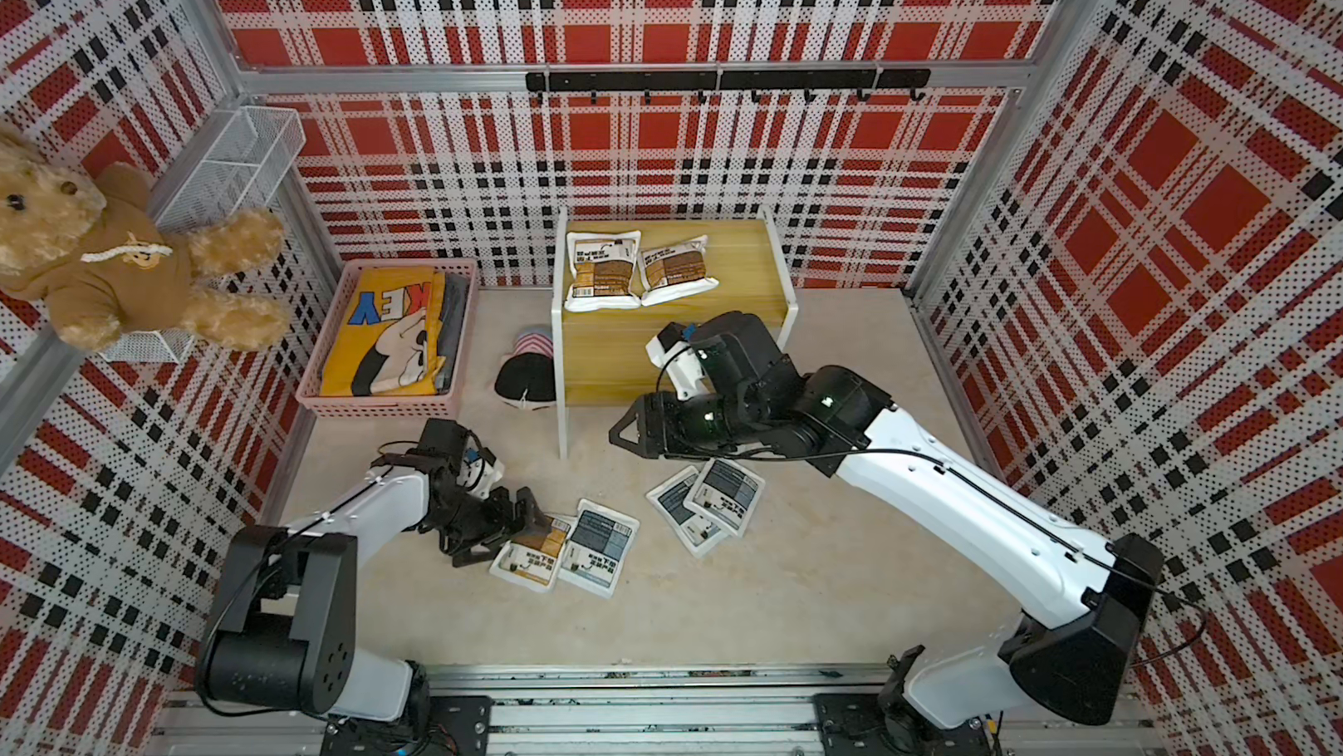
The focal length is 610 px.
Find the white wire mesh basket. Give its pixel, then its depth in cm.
(239, 162), 79.2 cm
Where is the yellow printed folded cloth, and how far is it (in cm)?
(389, 339), 106.8 cm
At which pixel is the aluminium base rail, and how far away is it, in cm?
(799, 748), 73.9 cm
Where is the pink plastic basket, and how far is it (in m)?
(394, 339), 1.069 m
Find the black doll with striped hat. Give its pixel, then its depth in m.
(531, 390), 0.985 m
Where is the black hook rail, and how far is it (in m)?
(864, 81), 0.910 m
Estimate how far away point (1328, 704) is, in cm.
57.2
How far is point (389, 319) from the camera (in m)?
1.088
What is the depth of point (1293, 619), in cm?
60.0
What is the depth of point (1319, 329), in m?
0.574
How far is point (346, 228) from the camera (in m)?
1.172
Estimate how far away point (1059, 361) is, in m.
0.898
